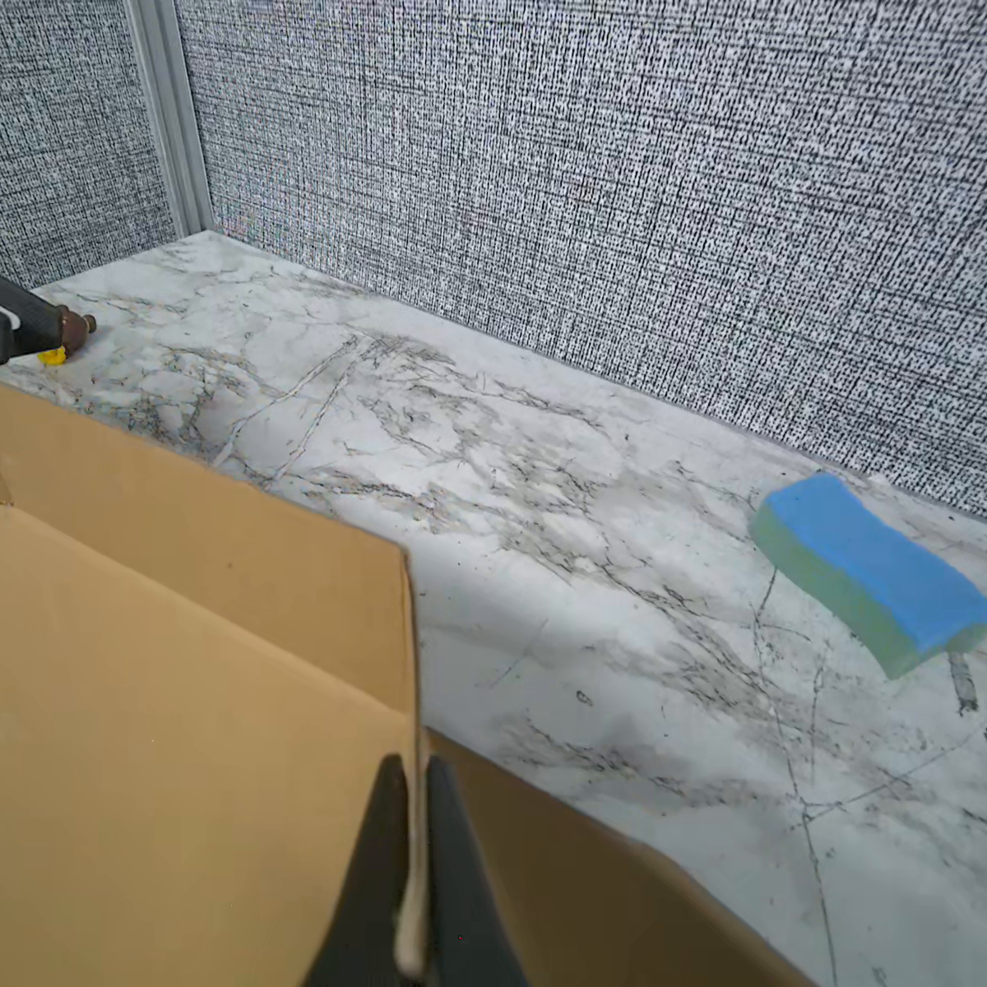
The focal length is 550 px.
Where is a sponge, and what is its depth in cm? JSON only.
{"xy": [901, 598], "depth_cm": 29.3}
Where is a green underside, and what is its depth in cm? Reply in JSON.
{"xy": [836, 590], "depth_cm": 31.5}
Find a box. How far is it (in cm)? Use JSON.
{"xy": [35, 704], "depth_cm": 17.4}
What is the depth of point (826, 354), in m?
0.427
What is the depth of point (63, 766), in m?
0.167
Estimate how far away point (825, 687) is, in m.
0.287
